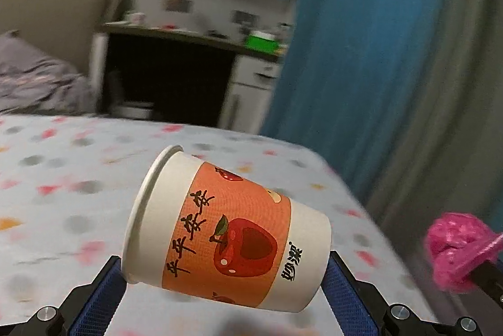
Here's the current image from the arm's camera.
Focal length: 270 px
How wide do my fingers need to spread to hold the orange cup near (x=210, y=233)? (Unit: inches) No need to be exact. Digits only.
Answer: 2
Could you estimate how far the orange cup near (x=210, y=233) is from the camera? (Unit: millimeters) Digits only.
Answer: 98
